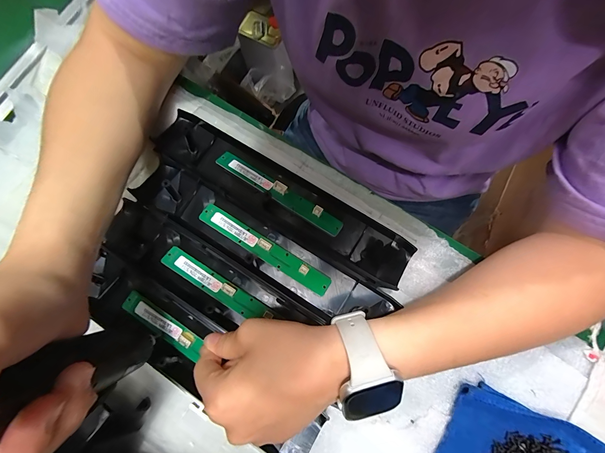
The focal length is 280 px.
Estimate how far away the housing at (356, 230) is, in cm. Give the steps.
Edges: (165, 130), (402, 272)
Actual span ≈ 27.1 cm
Span in the image = √((402 − 165)² + (272 − 130)²) = 276 px
Depth = focal length × actual span / span in the image = 280 × 27.1 / 276 = 27.5 cm
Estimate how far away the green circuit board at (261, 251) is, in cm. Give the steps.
Edges: (203, 209), (327, 288)
Actual span ≈ 13.8 cm
Span in the image = √((327 − 203)² + (288 − 209)²) = 147 px
Depth = focal length × actual span / span in the image = 280 × 13.8 / 147 = 26.3 cm
